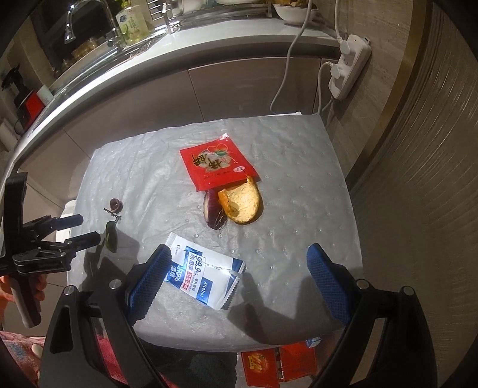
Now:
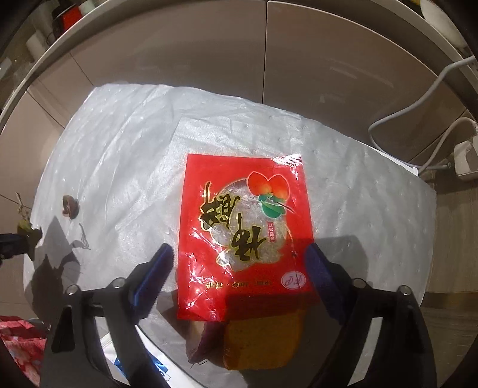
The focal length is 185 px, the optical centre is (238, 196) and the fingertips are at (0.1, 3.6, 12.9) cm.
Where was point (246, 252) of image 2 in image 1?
[215, 166]
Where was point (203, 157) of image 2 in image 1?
[187, 149]
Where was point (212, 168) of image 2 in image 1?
[192, 150]
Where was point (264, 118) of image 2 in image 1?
[206, 127]
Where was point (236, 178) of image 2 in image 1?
[203, 150]
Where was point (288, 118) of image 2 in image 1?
[217, 122]
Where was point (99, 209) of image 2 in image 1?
[139, 194]
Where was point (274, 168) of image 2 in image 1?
[217, 142]
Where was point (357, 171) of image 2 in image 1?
[257, 128]
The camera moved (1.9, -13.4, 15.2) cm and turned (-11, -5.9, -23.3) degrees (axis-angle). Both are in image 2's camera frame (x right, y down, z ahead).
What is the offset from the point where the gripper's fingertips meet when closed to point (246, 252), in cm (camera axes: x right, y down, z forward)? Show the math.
Match in image 1: (215, 166)
Lens distortion: small
With the camera's turn undone = (215, 166) rotated by (11, 5.9, 23.3) degrees = (255, 126)
Shift in y = 126 - 252 = -126 px
Pixels from centre = 126 - 196 = -70 px
Depth = (focal length * move down - pixels from centre * move ahead) / shift = (185 * (-13.4) - (-70) * 15.2) / (-126) = (-2479 - (-1064)) / (-126) = -1415 / (-126) = 11.2 cm
Right of the camera = (x - centre x) * depth / focal length = (246 - 238) * 11.2 / 185 = 0.5 cm
Down from the camera = (y - centre y) * depth / focal length = (252 - 196) * 11.2 / 185 = 3.4 cm
From the fingertips = (right, down, depth) - fingertips = (0.5, 3.4, 11.2) - (0.1, 3.6, 12.9) = (0.4, -0.2, -1.7) cm
Would the fingertips close on that exact spot? yes
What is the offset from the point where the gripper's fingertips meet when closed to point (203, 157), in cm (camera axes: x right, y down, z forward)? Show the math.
Match in image 1: (187, 149)
Lens distortion: too large to triangulate
Depth ~ 14.1 cm
Right of the camera = (x - centre x) * depth / focal length = (203 - 238) * 14.1 / 185 = -2.7 cm
Down from the camera = (y - centre y) * depth / focal length = (157 - 196) * 14.1 / 185 = -3.0 cm
From the fingertips = (right, down, depth) - fingertips = (-2.7, -3.0, 14.1) - (0.1, 3.6, 12.9) = (-2.8, -6.6, 1.2) cm
Would the fingertips close on that exact spot? no
